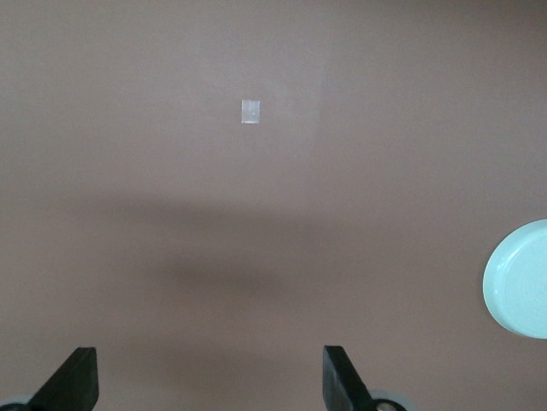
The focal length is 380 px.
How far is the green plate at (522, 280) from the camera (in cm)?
56.1
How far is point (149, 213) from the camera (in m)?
0.54
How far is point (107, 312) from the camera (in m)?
0.57
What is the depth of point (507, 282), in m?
0.53
